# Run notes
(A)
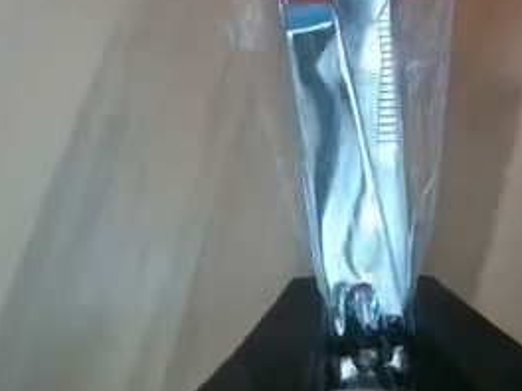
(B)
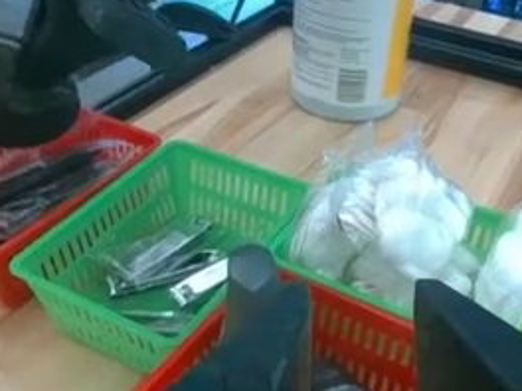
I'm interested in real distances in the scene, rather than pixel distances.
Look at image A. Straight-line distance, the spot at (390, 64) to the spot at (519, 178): 41 millimetres.
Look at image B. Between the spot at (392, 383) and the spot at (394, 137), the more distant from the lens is the spot at (394, 137).
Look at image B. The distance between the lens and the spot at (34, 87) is 412 millimetres.
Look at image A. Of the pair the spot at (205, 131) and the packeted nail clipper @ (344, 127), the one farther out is the spot at (205, 131).
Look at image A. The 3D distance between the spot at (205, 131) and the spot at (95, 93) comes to 24 millimetres.
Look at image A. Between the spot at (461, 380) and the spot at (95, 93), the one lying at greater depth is the spot at (95, 93).
